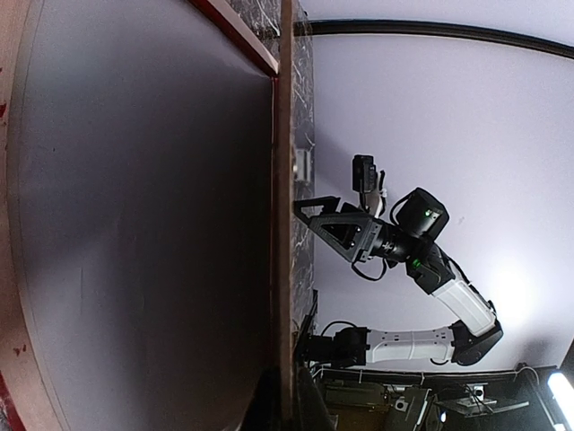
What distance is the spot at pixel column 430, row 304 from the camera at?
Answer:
780 millimeters.
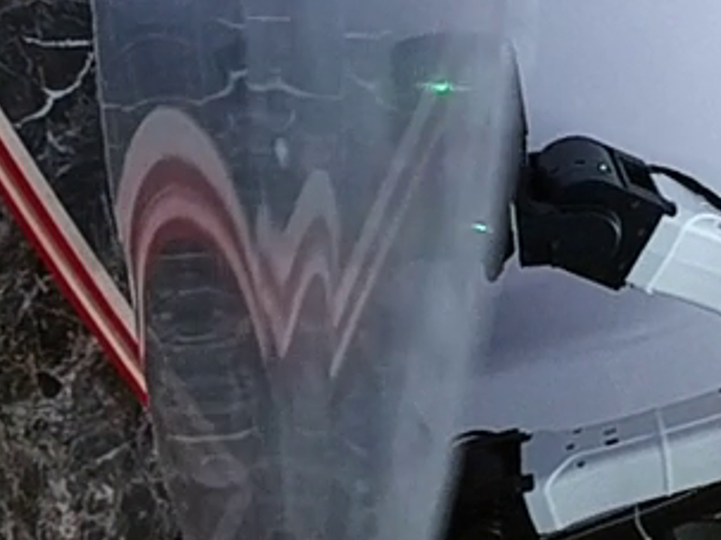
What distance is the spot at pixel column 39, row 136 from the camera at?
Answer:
502 millimeters.
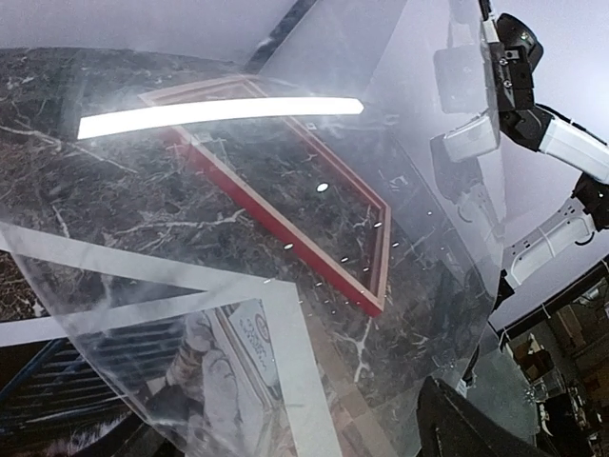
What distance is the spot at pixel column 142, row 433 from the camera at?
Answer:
63 millimeters.
